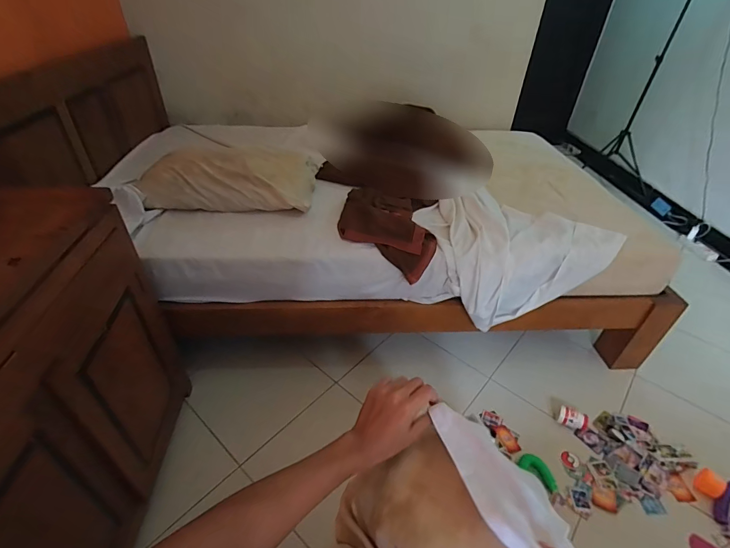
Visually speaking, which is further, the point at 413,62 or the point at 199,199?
the point at 413,62

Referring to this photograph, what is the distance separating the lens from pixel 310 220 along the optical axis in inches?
49.56

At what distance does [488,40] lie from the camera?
206.2 centimetres

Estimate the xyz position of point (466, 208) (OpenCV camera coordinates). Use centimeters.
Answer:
(35.6, -23.1, 131.3)

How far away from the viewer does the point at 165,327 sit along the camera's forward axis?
115.7 centimetres

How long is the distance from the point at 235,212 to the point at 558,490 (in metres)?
1.329

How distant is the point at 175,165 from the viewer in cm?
121.6

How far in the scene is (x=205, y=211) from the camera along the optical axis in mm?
1269

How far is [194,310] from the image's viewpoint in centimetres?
117.7

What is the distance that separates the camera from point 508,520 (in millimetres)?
335

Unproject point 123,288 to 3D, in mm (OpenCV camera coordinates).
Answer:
(-576, 36, 896)

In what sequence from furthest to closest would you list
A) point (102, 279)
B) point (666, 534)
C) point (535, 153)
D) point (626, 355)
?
1. point (535, 153)
2. point (626, 355)
3. point (666, 534)
4. point (102, 279)

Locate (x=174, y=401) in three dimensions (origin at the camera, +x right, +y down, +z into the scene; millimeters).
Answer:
(-643, 432, 1268)

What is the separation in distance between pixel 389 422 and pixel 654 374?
157.2cm

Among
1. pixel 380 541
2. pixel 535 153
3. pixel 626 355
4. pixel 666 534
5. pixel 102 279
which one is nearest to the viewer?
pixel 380 541

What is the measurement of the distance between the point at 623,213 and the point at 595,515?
1010mm

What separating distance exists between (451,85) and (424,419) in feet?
7.236

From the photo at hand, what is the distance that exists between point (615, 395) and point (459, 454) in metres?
1.326

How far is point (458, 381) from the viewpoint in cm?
139.6

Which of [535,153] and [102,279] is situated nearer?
[102,279]

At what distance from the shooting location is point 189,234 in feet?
3.718

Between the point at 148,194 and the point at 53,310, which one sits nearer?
the point at 53,310

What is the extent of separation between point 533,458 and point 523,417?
0.538 ft
